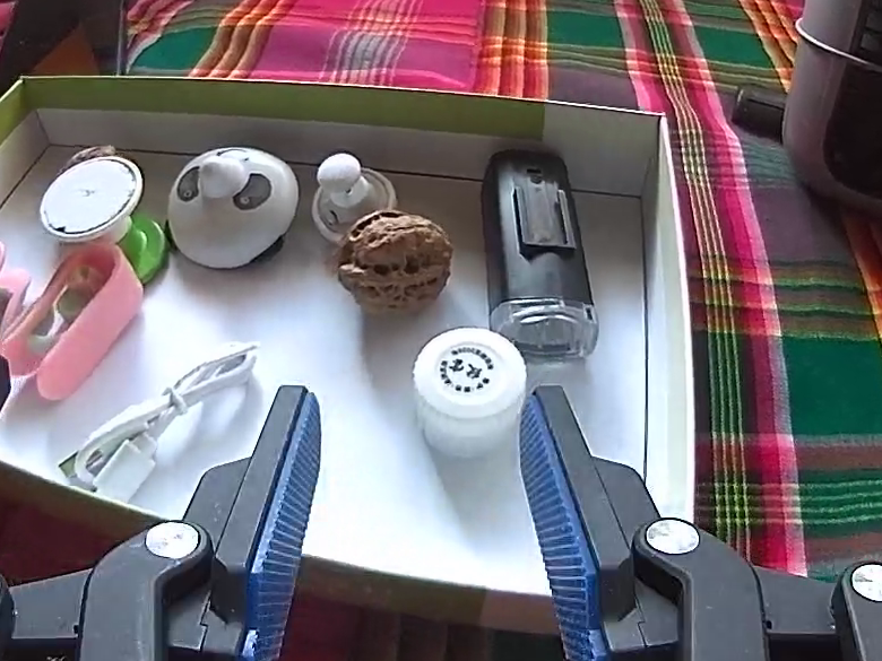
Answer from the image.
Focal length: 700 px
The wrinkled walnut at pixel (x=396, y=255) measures 0.03 meters across.
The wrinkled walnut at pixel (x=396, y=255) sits 0.18 meters from the camera.
